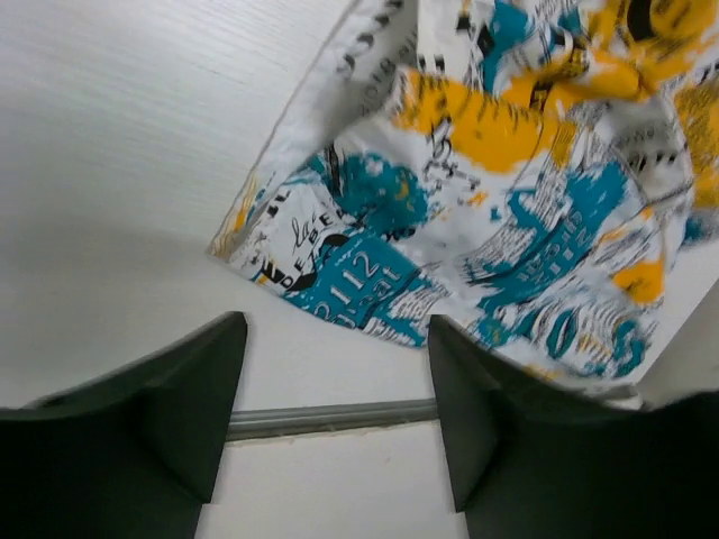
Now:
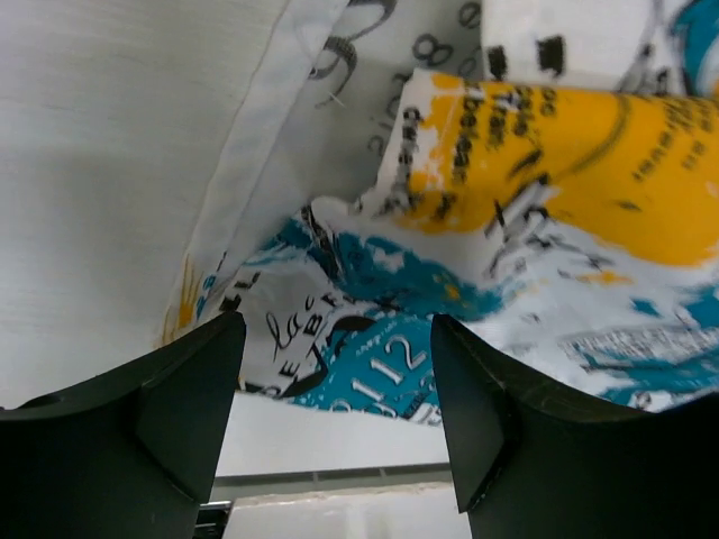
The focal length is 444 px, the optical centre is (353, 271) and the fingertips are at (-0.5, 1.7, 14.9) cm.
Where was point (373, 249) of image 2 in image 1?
[368, 161]
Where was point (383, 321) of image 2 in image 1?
[354, 238]
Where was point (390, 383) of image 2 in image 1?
[355, 289]
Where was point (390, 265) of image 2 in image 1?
[375, 171]
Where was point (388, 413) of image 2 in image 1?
[349, 325]
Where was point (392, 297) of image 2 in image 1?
[364, 213]
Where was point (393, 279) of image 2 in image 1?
[374, 182]
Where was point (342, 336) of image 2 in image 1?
[327, 249]
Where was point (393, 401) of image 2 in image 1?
[355, 308]
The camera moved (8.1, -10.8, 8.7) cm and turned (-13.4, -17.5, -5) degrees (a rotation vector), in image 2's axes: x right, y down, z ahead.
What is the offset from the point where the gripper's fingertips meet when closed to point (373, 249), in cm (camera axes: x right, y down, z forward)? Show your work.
In image 1: (368, 161)
Lens distortion: small
Without the rotation = (368, 161) rotated by (13.4, 17.5, 5) degrees = (535, 38)
Parallax in y = 38 - 249 = -211 px
Pixels from centre = 38 - 271 = -233 px
Depth = (focal length * move down - pixels from centre * move ahead) / parallax = (444 * (-10.8) - (-233) * 8.7) / (-211) = (-4795.2 - (-2027.1)) / (-211) = -2768.1 / (-211) = 13.1 cm
Right of the camera = (x - centre x) * depth / focal length = (373 - 353) * 13.1 / 444 = 0.6 cm
Down from the camera = (y - centre y) * depth / focal length = (249 - 271) * 13.1 / 444 = -0.6 cm
Offset = (right, down, depth) - fingertips = (0.6, -0.6, 13.1) - (-0.5, 1.7, 14.9) = (1.1, -2.3, -1.8) cm
Between the fingers? no
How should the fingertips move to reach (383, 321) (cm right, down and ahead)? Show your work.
In image 1: (354, 238)
Lens distortion: small
Without the rotation = (354, 238) rotated by (13.4, 17.5, 5) degrees = (506, 131)
Parallax in y = 131 - 321 = -190 px
Pixels from centre = 131 - 271 = -140 px
Depth = (focal length * move down - pixels from centre * move ahead) / parallax = (444 * (-10.8) - (-140) * 8.7) / (-190) = (-4795.2 - (-1218)) / (-190) = -3577.2 / (-190) = 18.8 cm
Right of the camera = (x - centre x) * depth / focal length = (383 - 353) * 18.8 / 444 = 1.3 cm
Down from the camera = (y - centre y) * depth / focal length = (321 - 271) * 18.8 / 444 = 2.1 cm
Offset = (right, down, depth) - fingertips = (1.3, 2.1, 18.8) - (-0.5, 1.7, 14.9) = (1.8, 0.4, 3.9) cm
Between the fingers? no
